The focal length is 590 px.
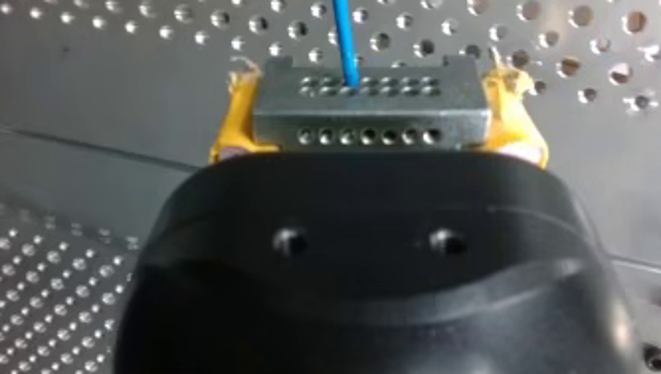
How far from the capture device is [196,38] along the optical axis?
0.975 feet

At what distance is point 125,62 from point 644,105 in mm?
249

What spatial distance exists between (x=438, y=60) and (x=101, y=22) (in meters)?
0.18

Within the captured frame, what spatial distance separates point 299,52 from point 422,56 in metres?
0.06

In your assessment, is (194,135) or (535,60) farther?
(194,135)

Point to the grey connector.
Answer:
[365,105]

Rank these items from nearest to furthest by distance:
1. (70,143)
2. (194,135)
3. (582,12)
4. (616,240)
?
(582,12) → (616,240) → (194,135) → (70,143)

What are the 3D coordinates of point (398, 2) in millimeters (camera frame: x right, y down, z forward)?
(30, -79, 257)

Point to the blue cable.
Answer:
[343,16]

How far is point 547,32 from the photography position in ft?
0.79

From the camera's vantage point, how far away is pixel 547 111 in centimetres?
25.2

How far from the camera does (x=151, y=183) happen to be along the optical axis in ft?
1.11

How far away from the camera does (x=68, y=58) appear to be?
0.33 m

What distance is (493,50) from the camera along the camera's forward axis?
0.25 m

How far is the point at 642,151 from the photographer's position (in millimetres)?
244

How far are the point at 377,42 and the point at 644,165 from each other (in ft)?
0.41

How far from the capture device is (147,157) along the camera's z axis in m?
0.33

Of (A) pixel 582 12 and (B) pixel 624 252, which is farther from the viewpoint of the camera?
(B) pixel 624 252

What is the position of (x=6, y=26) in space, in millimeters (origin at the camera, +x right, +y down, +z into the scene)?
(-177, -88, 334)
